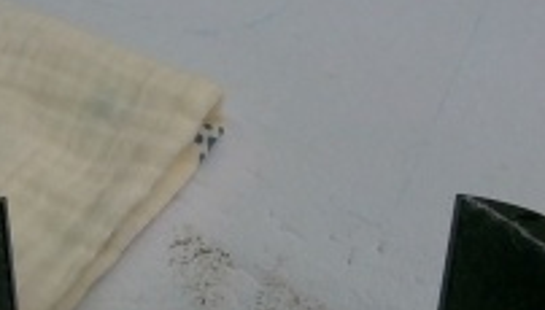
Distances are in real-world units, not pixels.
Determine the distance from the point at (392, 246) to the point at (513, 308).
approx 8.3 cm

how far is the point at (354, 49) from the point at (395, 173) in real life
About 6.2 cm, straight-line.

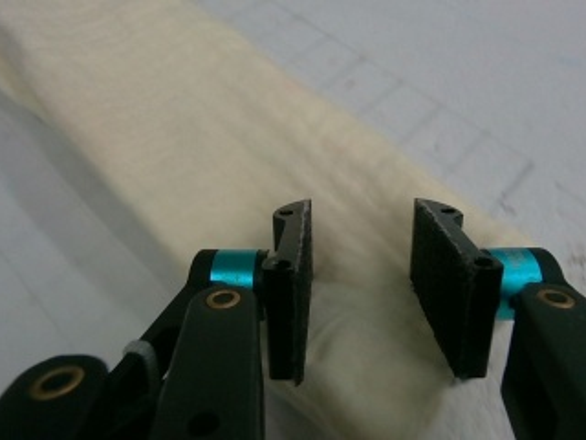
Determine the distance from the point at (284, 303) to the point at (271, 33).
approx 13.5 cm

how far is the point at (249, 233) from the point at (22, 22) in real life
About 14.1 cm, straight-line.

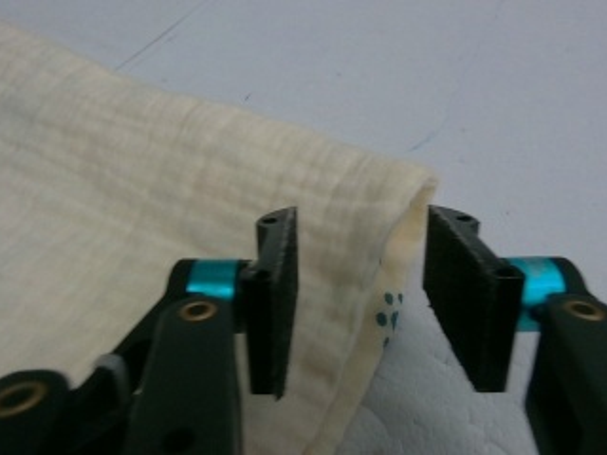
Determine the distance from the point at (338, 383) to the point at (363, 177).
approx 5.4 cm

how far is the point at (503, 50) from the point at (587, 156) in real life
About 6.6 cm, straight-line.

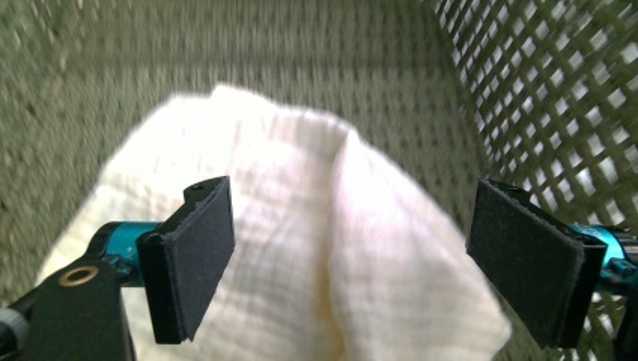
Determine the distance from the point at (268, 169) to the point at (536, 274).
approx 14.1 cm

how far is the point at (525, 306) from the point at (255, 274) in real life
About 12.1 cm, straight-line.

